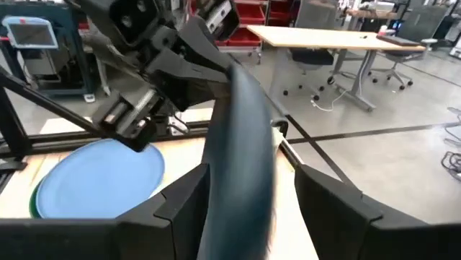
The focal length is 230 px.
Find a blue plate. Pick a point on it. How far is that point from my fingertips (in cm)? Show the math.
Where the fingertips would meet: pixel (254, 171), depth ≈ 10.9 cm
Blue plate: pixel (106, 178), depth ≈ 55.0 cm
Forward = object depth − fingertip depth = 55.0 − 10.9 = 44.1 cm
Right of the fingertips ≈ -30.9 cm
Down from the fingertips ≈ 9.1 cm
Distance = √(forward² + right² + down²) = √(44.1² + (-30.9)² + 9.1²) = 54.6 cm
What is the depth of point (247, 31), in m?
3.610
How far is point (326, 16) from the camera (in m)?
3.079
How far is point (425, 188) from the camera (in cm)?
184.6
